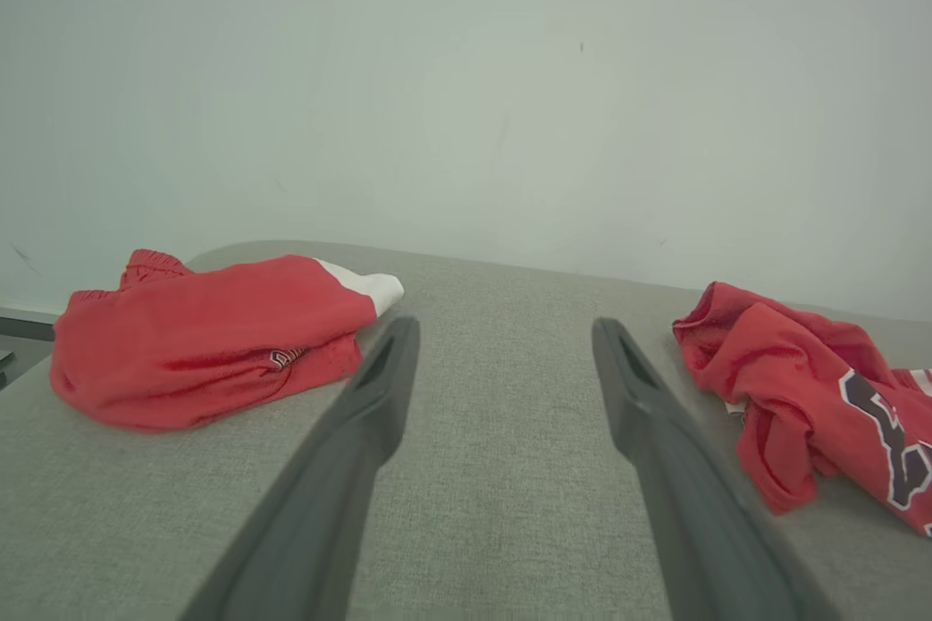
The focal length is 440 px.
Prompt: Sanity check: how long is the garment located at column 185, row 347 really? Reply in plain English.
Response: It's 7.5 in long.

Prompt: Find the depth of the garment located at column 185, row 347. Reply in plain English.
Response: 9.9 in or so.

